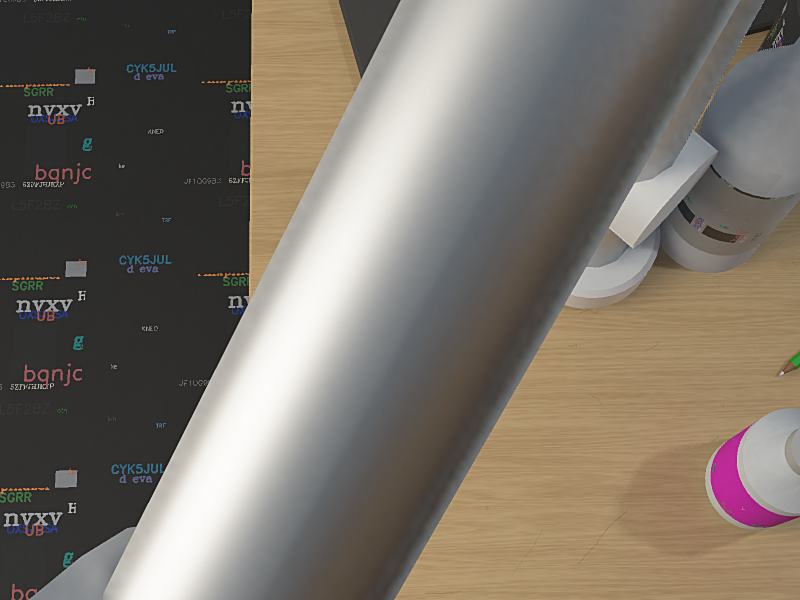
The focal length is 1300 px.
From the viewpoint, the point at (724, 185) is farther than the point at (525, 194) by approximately 0.53 meters.
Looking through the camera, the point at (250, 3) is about 1.68 meters away.
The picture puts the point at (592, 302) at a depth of 0.86 meters.
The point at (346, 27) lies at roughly 0.93 meters from the camera.
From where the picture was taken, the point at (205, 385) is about 1.55 meters away.
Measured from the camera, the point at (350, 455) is 0.23 meters away.
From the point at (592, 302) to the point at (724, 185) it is 0.14 meters.
